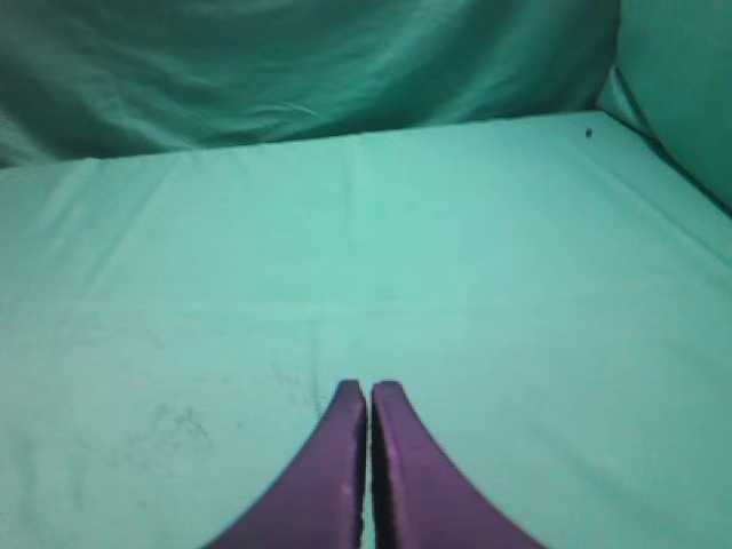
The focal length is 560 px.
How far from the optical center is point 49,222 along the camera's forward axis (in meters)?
0.627

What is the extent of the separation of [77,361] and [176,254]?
144mm

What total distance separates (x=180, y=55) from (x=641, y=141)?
1.846 ft

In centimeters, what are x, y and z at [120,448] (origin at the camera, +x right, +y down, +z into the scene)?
(-15.4, 12.1, 35.3)

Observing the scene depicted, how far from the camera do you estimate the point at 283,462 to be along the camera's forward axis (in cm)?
33.0

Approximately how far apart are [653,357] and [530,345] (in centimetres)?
7.6

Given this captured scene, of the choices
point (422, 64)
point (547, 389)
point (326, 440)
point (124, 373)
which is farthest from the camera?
point (422, 64)

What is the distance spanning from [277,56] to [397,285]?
15.91 inches

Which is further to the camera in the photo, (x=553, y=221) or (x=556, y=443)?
(x=553, y=221)

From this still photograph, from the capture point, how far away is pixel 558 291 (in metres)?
0.429

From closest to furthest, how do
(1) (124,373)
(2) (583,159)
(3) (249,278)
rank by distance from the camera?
(1) (124,373), (3) (249,278), (2) (583,159)

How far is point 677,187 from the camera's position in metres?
0.527

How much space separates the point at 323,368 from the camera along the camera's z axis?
15.34 inches

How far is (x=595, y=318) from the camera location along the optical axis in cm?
40.0

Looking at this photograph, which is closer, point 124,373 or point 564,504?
point 564,504

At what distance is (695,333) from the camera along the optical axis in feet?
1.235

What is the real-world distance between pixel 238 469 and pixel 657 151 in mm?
512

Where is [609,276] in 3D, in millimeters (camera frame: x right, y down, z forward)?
(185, 17, 436)

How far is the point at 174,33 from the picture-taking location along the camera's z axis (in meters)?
0.707

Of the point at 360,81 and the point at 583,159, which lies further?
the point at 360,81

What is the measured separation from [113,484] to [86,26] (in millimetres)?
597

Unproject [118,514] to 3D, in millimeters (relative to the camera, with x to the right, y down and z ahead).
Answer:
(-139, 144, 314)

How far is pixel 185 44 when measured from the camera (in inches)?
28.09
